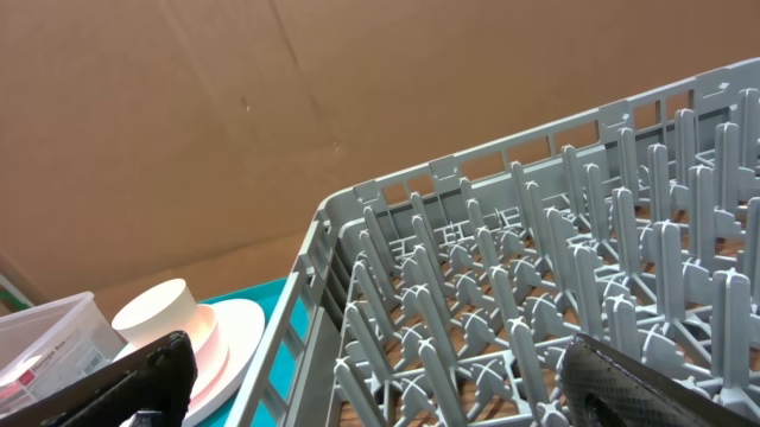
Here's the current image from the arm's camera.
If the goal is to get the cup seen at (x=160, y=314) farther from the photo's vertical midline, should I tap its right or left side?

right

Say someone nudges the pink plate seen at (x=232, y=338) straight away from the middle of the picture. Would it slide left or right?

left

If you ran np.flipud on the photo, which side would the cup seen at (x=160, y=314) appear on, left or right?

left

